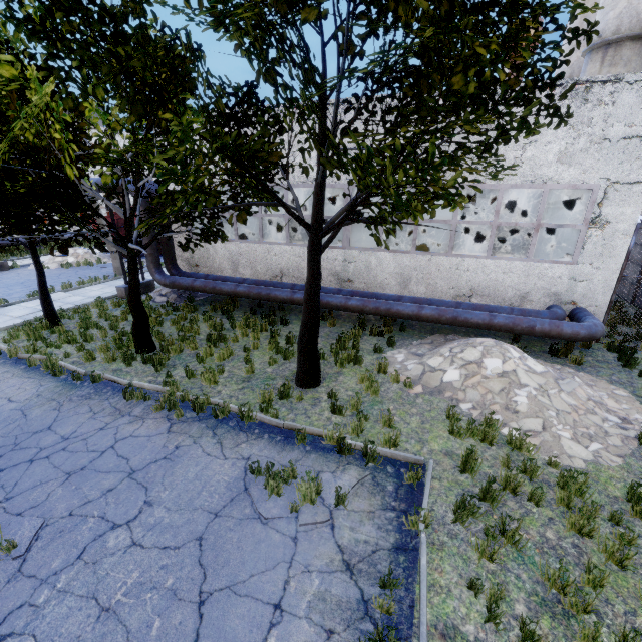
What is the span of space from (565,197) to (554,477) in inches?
598

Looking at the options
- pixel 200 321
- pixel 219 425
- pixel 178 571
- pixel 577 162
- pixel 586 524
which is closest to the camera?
pixel 178 571

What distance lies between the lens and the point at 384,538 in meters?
4.80

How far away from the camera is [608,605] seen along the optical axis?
13.3 feet

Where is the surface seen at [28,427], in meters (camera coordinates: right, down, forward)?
(-6.34, 2.32, 6.96)

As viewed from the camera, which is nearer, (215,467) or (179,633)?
(179,633)

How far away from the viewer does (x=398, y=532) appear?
16.1ft

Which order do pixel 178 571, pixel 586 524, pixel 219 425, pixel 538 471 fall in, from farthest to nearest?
pixel 219 425 > pixel 538 471 > pixel 586 524 > pixel 178 571

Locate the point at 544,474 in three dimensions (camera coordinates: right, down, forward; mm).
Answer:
(4128, 2848, 5938)

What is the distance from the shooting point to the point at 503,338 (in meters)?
11.7

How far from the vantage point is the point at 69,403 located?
306 inches

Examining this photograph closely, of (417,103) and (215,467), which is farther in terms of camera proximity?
(215,467)

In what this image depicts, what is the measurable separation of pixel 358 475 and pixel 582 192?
1550 centimetres

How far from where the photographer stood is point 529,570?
174 inches

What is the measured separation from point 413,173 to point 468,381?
5.20 metres

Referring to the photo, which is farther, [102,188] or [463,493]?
[102,188]

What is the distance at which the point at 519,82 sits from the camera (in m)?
4.97

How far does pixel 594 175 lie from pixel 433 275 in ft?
17.9

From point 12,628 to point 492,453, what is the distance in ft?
24.8

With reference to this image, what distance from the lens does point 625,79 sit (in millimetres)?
8891

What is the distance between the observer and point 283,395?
7941mm

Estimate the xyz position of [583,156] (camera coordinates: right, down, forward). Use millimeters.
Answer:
(7955, -4974, 9734)

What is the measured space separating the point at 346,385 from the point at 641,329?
1129 cm
